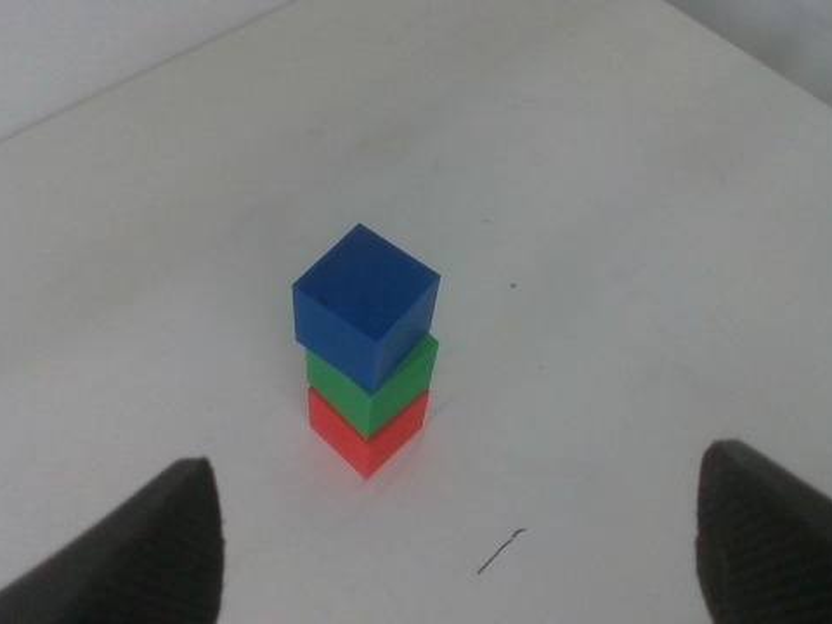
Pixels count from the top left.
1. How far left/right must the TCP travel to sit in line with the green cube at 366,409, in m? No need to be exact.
left by 0.04 m
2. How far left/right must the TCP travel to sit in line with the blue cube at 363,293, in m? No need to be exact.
left by 0.04 m
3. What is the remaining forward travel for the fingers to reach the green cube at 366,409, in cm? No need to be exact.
26 cm
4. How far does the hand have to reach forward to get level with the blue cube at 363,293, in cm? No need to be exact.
24 cm
